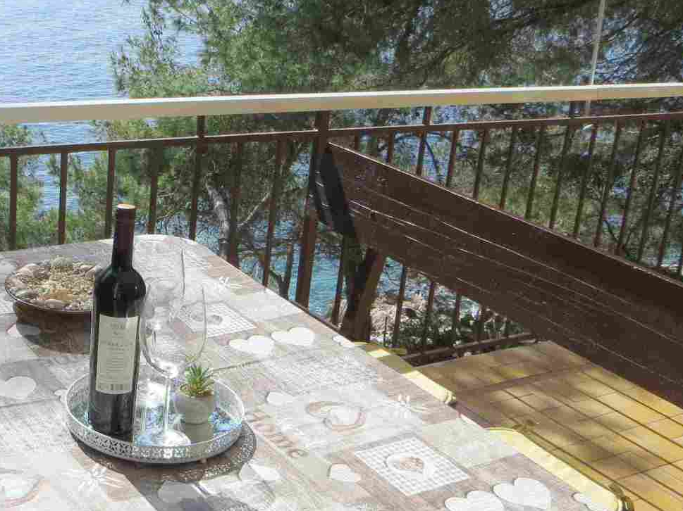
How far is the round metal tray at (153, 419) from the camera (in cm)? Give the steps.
Edge pixels: (65, 416), (245, 425)
Physical size ~ 22.1 cm
Size in pixels = sqrt((245 - 65)**2 + (425 - 416)**2) = 180 px
Focal length ~ 1030 px
Distance from the camera = focal length * physical size / size in pixels = 1030 * 22.1 / 180 = 126.5 cm
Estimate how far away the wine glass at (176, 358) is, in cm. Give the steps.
Edge pixels: (182, 277), (188, 437)
Physical size ~ 20.0 cm
Size in pixels = sqrt((188 - 182)**2 + (437 - 277)**2) = 160 px
Distance from the camera = focal length * physical size / size in pixels = 1030 * 20.0 / 160 = 128.8 cm
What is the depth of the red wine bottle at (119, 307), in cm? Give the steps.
Edge pixels: (124, 202), (112, 438)
Physical size ~ 27.7 cm
Size in pixels = sqrt((124 - 112)**2 + (438 - 202)**2) = 236 px
Distance from the camera = focal length * physical size / size in pixels = 1030 * 27.7 / 236 = 120.9 cm
